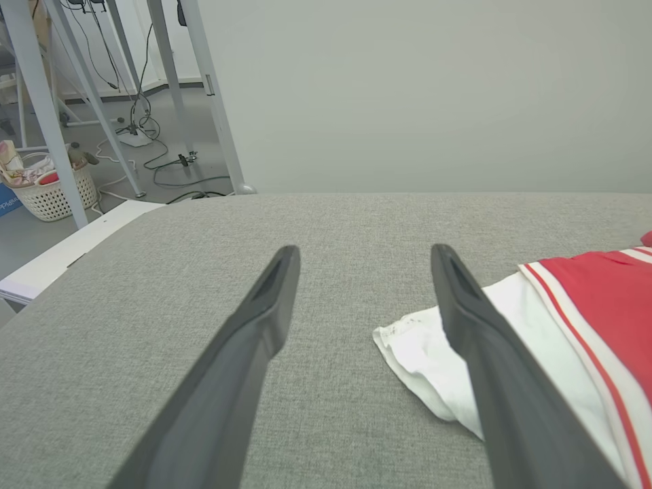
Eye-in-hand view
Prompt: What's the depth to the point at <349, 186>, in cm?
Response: 63.4 centimeters

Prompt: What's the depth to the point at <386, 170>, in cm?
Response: 59.6 centimeters

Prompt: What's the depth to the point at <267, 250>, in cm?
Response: 29.9 centimeters

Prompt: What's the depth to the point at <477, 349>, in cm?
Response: 7.0 centimeters

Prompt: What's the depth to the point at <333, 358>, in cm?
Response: 20.2 centimeters

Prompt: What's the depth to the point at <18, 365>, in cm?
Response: 23.8 centimeters

